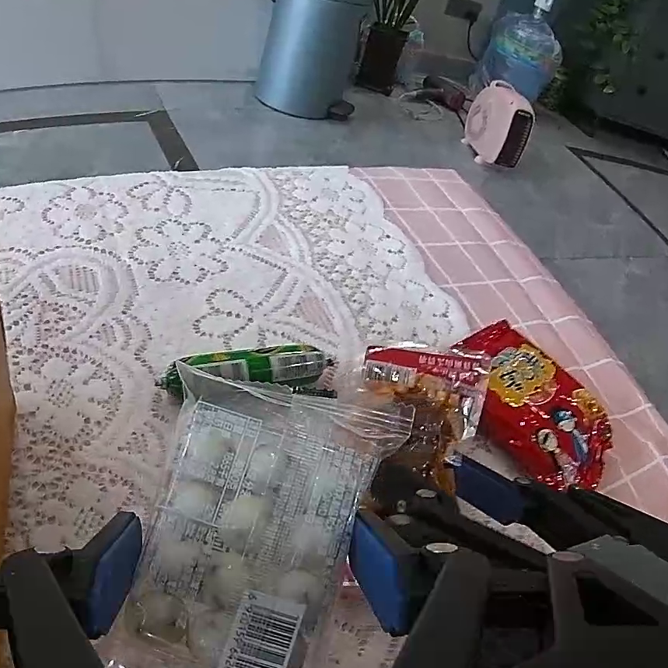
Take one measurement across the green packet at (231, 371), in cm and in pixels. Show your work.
Real size ≈ 9.2 cm
Endpoints: (159, 379), (332, 361)
Size in the image = √((332 − 159)² + (379 − 361)²) = 174 px
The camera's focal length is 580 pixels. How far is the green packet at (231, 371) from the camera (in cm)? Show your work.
Depth = focal length × real size / size in the image = 580 × 9.2 / 174 = 30.7 cm
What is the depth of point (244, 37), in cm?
140.4
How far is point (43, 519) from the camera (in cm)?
24.0
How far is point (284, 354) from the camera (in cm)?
29.8
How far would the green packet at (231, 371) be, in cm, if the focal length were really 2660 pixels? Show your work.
Depth = focal length × real size / size in the image = 2660 × 9.2 / 174 = 140.6 cm
